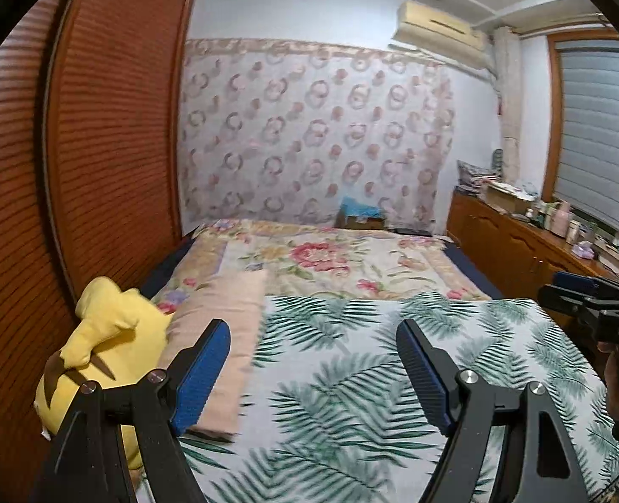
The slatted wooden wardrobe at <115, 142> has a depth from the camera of 0.6 m.
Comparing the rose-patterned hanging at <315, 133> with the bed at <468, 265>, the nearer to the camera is the bed.
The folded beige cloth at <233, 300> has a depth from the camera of 0.3 m.
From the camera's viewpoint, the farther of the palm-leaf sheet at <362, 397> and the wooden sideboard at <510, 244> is the wooden sideboard.
